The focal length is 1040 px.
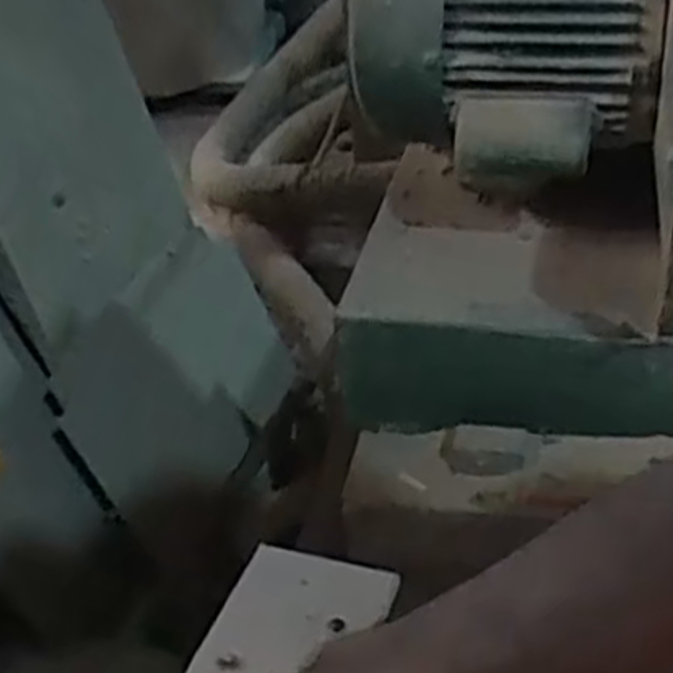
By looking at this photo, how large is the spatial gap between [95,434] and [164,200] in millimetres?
319

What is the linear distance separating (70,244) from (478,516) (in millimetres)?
596

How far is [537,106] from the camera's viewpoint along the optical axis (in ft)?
2.470

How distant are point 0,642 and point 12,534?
0.106 m

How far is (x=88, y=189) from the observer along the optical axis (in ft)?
3.827

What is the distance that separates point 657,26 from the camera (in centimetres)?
72.0

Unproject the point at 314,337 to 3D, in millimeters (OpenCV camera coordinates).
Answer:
(-29, 1, 1416)

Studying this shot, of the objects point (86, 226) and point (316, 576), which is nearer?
point (316, 576)

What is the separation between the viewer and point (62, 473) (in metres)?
1.085

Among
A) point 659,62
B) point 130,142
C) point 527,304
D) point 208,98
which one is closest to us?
point 659,62

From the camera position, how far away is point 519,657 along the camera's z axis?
0.342 meters

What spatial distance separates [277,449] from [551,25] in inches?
24.87

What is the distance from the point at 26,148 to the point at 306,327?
48.8cm

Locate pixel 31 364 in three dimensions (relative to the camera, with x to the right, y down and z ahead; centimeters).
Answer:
(-31.7, 3.0, 110.7)

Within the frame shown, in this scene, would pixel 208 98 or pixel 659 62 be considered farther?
pixel 208 98

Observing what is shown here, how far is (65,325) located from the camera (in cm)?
110.9

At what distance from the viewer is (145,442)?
3.656 feet

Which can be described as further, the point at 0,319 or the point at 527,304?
the point at 0,319

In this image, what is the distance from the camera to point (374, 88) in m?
0.782

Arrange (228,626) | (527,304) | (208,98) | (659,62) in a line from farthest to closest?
(208,98)
(527,304)
(659,62)
(228,626)

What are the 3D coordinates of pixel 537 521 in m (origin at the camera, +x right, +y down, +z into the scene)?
(0.152, 0.140, 0.772)

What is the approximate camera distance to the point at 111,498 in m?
1.100

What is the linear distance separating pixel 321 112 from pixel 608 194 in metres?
1.312
